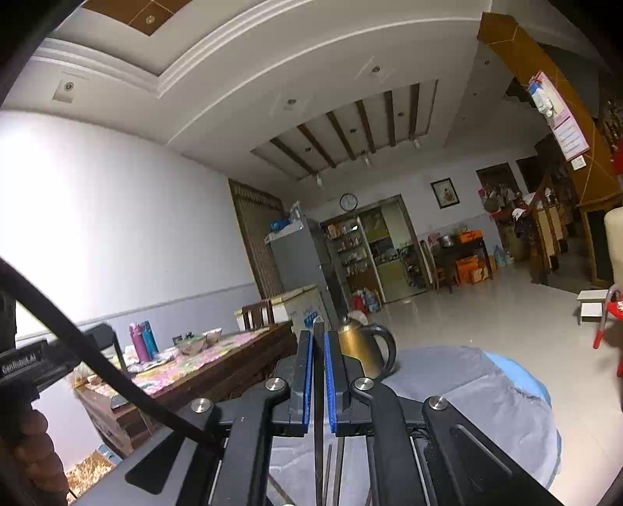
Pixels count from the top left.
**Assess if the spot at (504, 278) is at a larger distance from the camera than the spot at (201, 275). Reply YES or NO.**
YES.

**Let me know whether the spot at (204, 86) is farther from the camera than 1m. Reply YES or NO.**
YES.

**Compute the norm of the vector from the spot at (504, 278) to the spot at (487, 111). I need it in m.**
3.21m.

